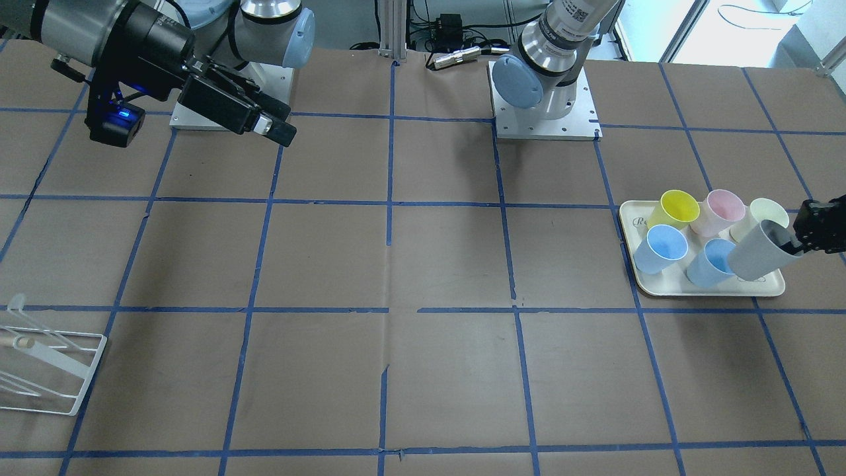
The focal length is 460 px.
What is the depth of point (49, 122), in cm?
103.5
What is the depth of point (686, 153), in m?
1.08
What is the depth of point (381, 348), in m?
0.82
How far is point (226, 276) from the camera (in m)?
0.87
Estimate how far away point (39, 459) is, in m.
0.70
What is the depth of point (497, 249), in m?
0.93
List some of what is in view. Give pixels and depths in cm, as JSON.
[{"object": "yellow plastic cup", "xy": [676, 208], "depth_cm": 94.4}, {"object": "aluminium frame post", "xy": [393, 44], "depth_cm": 116.0}, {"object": "cream plastic tray", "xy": [679, 242], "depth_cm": 86.8}, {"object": "pink plastic cup", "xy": [710, 221], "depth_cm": 91.1}, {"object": "silver metal connector", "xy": [459, 55], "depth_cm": 118.4}, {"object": "white wire cup rack", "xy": [42, 369], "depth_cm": 76.9}]
